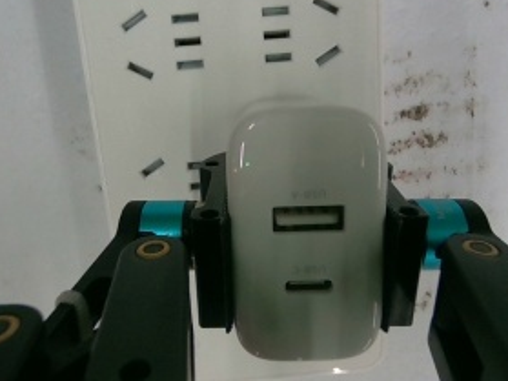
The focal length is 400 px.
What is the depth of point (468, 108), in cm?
14.6
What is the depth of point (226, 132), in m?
0.12
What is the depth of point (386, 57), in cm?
14.2
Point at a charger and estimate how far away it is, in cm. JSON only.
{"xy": [306, 154], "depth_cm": 7.5}
